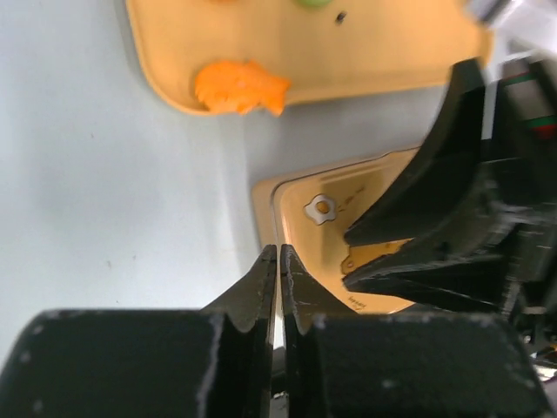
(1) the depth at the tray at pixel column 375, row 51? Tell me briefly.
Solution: Estimated at 27.0 centimeters.
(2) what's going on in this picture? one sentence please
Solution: a black gripper is over a pale table with two yellowish trays, one holding an orange fish-shaped piece and the other a small silvery flower-shaped ring, while a black robotic-looking hand reaches in from the right.
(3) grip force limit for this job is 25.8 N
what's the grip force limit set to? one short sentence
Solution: the grip force limit is 25.8 N.
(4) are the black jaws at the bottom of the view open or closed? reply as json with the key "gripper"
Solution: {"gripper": "closed"}
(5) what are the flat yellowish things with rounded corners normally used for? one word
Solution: holding
